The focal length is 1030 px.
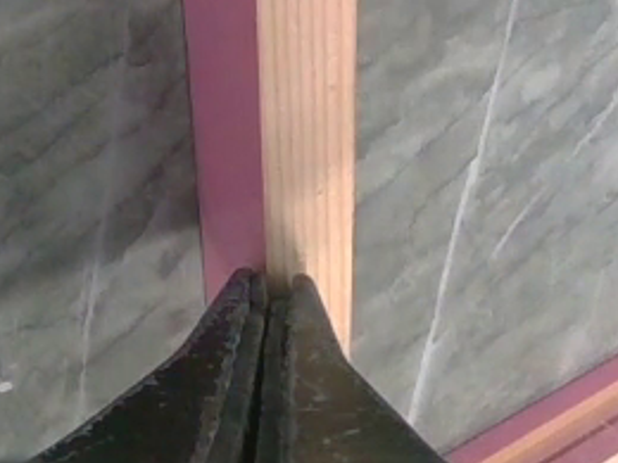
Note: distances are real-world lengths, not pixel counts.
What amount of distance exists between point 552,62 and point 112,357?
0.096m

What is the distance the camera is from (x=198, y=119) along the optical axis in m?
0.149

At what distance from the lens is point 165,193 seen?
155 mm

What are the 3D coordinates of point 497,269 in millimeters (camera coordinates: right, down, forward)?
(40, 8, 216)

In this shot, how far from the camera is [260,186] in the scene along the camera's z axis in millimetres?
139

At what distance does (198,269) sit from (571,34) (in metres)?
0.083

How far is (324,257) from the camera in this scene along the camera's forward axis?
151 millimetres

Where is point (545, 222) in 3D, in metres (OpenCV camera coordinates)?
(0.050, -0.002, 0.218)

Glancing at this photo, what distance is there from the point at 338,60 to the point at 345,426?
0.060 meters

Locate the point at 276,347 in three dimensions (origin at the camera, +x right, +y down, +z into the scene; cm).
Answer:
(-0.3, 1.2, 11.2)

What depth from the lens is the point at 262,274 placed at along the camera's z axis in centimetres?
14.3

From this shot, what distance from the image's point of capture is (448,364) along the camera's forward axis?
0.732 feet

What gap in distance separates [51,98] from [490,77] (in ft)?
0.273

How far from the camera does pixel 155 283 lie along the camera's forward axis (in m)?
0.163

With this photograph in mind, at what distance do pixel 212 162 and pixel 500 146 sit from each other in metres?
0.069

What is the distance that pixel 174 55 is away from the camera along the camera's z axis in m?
0.143

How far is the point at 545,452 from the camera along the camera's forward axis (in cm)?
25.6
